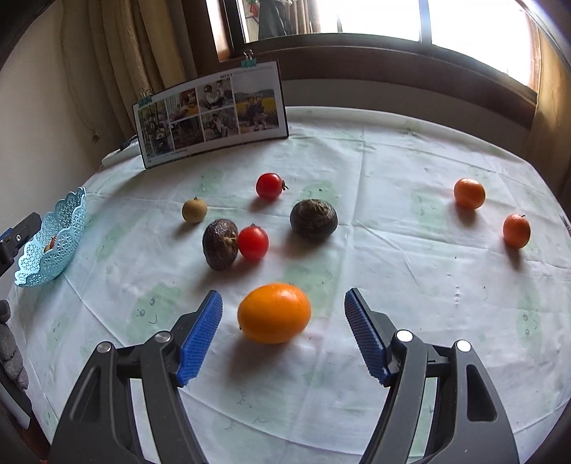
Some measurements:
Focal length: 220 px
[request] Can you tell how far the spot at 140,283 is from the camera, in m? Leave out the unit.
[reply] 0.175
[request] i need the depth for the spot at 292,228
Give it in m. Leave out the unit.
[reply] 0.200
[request] how far away is the spot at 132,353 from the camera in this shot
Give it in m. Leave out the unit.
[reply] 0.063
[request] Which is farther from the spot the photo was taken from, the spot at 265,352 or the spot at 198,176?
[reply] spot at 198,176
[request] How far does the camera sit from the spot at 152,102, in m? Leave out the unit.
[reply] 0.303
[request] What's the distance to the spot at 366,184 from the camera position, in m? Leave out the unit.
[reply] 0.229
[request] Work out how far the spot at 292,228 is from the spot at 140,283. Give it in m. Leave out the unit.
[reply] 0.158
